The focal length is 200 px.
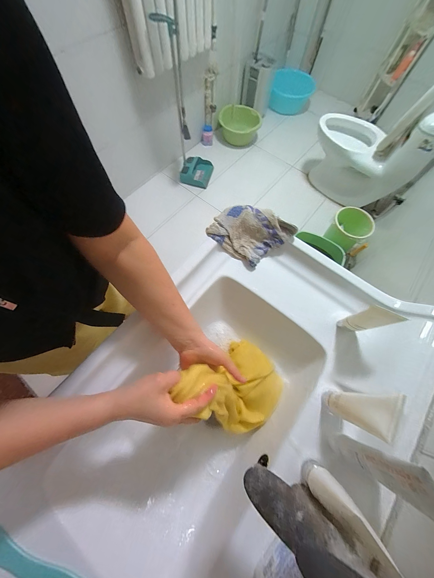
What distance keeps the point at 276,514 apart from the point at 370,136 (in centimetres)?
186.5

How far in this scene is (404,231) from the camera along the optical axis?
115.2 centimetres

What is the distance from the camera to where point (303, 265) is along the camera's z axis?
1.530 feet

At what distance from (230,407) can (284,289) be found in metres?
0.264

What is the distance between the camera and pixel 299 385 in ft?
1.479

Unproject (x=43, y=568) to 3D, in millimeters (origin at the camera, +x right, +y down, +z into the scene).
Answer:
(-246, 397, 290)

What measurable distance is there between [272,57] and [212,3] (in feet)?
2.976

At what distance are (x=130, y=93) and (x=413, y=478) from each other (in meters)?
1.684

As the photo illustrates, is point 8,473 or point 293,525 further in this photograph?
point 8,473

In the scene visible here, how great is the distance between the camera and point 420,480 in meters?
0.199

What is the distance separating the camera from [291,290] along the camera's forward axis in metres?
0.458

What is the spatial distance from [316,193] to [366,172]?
14.49 inches

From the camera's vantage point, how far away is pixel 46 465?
13.24 inches

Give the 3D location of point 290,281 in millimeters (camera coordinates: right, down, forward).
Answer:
(168, -17, 464)

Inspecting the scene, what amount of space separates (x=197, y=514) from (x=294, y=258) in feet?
1.771

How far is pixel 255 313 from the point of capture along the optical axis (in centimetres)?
48.1

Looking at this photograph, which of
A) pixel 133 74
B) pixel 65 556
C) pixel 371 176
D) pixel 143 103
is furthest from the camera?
pixel 371 176

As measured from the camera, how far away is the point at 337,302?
444 mm

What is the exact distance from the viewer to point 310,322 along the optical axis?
0.432 meters

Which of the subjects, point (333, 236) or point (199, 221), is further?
point (199, 221)

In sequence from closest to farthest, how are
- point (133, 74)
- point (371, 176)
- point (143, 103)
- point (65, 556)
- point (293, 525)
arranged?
point (293, 525) → point (65, 556) → point (133, 74) → point (143, 103) → point (371, 176)

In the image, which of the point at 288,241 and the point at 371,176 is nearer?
the point at 288,241

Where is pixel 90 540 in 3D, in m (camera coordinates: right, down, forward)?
(-0.197, 0.392, 0.317)
